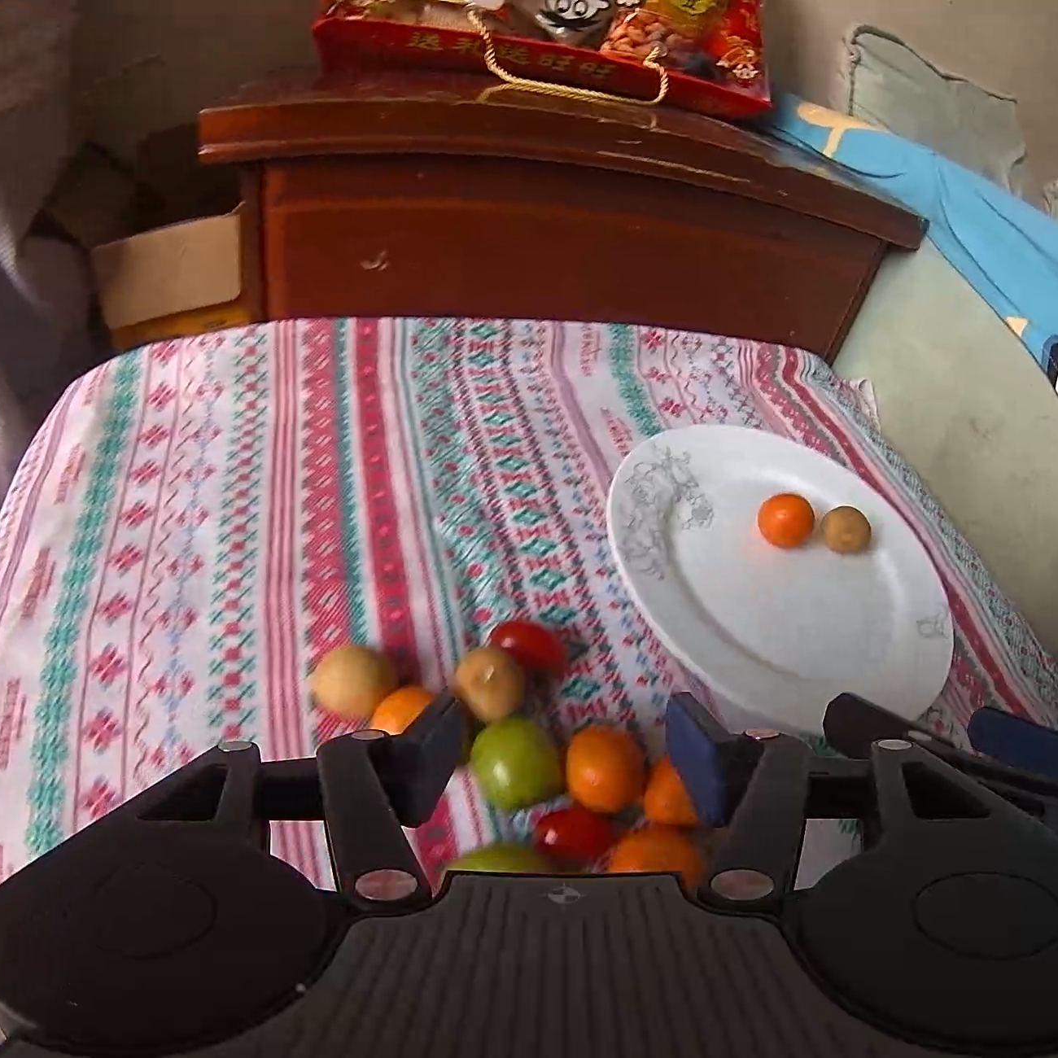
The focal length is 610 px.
The z-distance from the camera to the white plate located at (779, 630) is 27.4 centimeters.
To grasp the green fruit located at (513, 754), the gripper must open about 2.9 centimeters.
A string stretched from the green fruit located at (513, 754) to the white plate located at (779, 630) would measure 14.8 centimeters.
